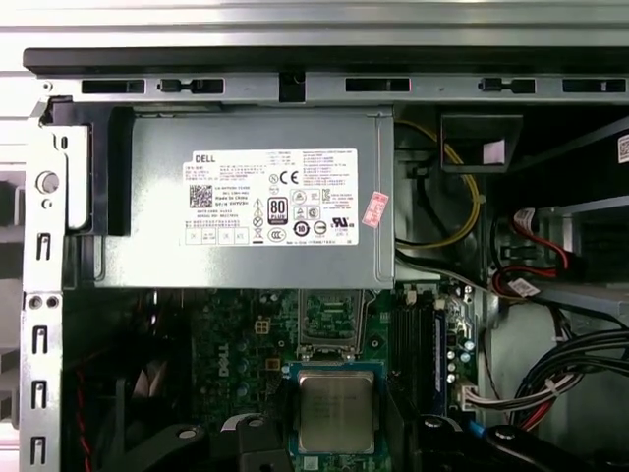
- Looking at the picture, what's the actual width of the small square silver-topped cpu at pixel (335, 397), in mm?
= 28
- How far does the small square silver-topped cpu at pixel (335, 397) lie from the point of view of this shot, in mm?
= 150
